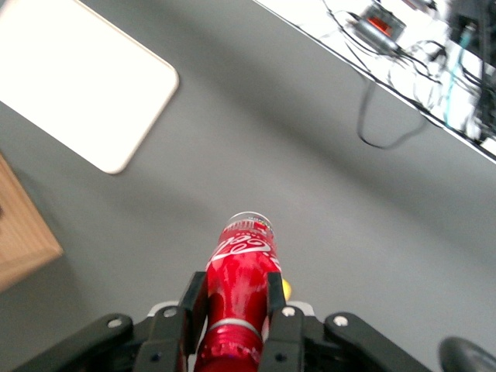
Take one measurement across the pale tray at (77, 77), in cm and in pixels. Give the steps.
Real size ≈ 27.0 cm
Edges: (37, 125), (109, 21)
Size in pixels = √((109 − 37)² + (125 − 21)²) = 126 px
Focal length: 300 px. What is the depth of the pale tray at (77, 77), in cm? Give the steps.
Distance = focal length × real size / size in pixels = 300 × 27.0 / 126 = 64.3 cm
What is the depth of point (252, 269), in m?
0.147
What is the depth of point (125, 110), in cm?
63.4
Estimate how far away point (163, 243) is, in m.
0.649
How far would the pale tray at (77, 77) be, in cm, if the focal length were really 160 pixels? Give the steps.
Distance = focal length × real size / size in pixels = 160 × 27.0 / 126 = 34.3 cm
